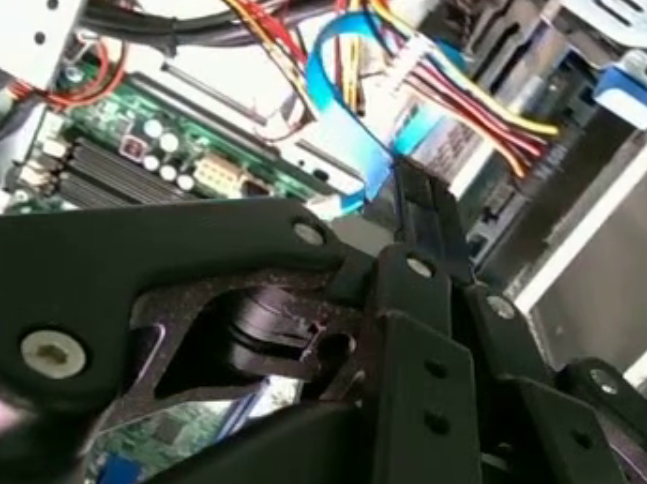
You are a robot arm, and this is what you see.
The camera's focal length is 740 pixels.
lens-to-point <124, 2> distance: 29.4 cm
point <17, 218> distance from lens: 8.7 cm
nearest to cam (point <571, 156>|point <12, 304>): point <12, 304>
